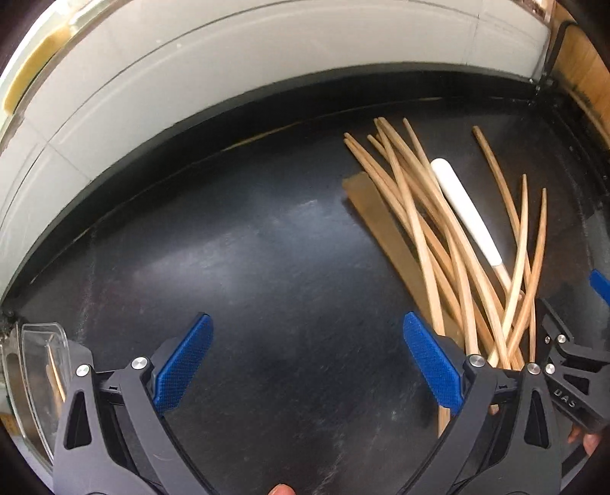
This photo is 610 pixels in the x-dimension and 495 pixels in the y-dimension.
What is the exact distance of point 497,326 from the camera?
100mm

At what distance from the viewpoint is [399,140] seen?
0.156 meters

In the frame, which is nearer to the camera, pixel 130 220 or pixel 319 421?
pixel 319 421

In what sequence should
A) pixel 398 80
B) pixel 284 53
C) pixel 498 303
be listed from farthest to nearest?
pixel 398 80, pixel 284 53, pixel 498 303

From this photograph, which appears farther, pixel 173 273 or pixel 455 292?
pixel 173 273

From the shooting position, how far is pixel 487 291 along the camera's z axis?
0.108 meters

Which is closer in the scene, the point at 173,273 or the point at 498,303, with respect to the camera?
the point at 498,303

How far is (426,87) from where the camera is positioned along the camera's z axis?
0.581 feet

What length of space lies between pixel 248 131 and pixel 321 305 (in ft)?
0.531

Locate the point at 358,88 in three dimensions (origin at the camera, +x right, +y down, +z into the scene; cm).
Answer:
(5.0, -15.0, 17.6)

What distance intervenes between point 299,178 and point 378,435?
186 millimetres

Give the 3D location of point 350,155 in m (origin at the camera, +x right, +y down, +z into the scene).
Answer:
(0.036, -0.075, 0.172)

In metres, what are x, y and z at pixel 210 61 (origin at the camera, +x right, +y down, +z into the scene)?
(-0.072, -0.144, 0.125)

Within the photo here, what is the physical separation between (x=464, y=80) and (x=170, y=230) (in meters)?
0.354

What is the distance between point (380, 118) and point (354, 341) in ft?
0.592

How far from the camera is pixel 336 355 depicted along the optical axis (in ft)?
0.416

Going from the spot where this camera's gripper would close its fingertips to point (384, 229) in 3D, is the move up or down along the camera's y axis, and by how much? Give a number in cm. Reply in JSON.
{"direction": "up", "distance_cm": 4.9}

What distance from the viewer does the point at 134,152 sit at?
0.534 ft

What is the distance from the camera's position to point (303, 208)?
0.160 meters

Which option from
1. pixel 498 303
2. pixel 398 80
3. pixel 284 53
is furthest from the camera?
pixel 398 80

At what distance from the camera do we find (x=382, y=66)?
0.164 m

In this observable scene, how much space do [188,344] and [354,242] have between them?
112 millimetres

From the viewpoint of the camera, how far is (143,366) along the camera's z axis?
6.0 cm

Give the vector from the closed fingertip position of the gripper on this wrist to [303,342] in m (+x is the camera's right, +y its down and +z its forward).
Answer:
(0.000, 0.020, 0.001)

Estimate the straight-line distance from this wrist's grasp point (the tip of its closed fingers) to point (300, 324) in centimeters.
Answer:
1.1

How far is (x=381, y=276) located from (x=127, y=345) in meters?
0.204

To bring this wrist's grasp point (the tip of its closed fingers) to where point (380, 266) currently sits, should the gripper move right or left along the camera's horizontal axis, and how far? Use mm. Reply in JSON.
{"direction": "right", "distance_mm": 47}
